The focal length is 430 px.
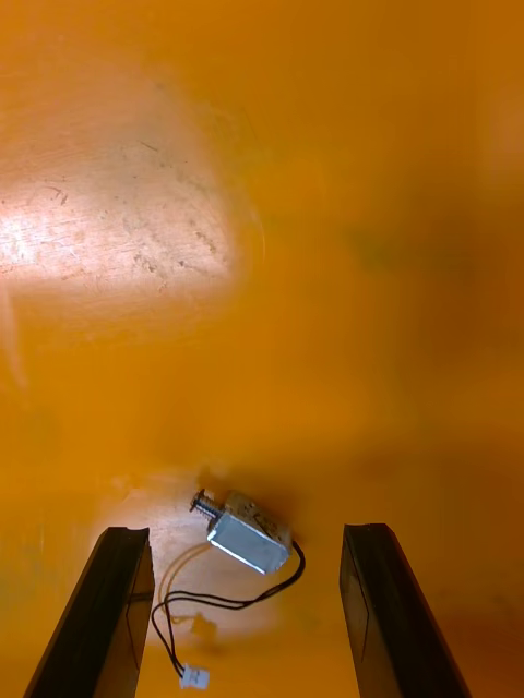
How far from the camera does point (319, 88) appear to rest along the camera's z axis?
3.78 inches

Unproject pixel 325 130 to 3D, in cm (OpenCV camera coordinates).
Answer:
(1.7, -4.8, 9.8)

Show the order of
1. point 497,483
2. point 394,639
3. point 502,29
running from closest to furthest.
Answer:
point 394,639
point 502,29
point 497,483

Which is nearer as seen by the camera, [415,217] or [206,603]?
[415,217]

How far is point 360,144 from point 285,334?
1.90 inches

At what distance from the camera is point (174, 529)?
126 mm

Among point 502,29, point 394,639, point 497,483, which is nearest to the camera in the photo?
point 394,639

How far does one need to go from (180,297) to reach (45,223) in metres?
0.038

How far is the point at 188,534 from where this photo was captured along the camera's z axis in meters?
0.126

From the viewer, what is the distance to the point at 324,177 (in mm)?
100

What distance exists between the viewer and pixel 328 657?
5.32 inches

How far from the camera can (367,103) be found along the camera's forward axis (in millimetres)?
96

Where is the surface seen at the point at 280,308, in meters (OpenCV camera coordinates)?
(0.007, -0.008, 0.108)

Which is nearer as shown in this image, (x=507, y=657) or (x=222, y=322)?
(x=222, y=322)

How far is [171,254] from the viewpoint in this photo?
106mm

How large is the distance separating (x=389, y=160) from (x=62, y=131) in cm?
7.7

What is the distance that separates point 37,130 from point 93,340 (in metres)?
0.052

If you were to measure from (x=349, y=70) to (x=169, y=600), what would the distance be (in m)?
0.154

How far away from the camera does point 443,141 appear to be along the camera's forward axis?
0.320 ft

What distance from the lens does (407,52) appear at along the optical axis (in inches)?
3.69

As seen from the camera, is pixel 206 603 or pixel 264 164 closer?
pixel 264 164

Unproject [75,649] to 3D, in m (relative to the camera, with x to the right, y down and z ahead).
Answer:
(-0.029, 0.051, 0.070)

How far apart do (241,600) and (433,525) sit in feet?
0.204
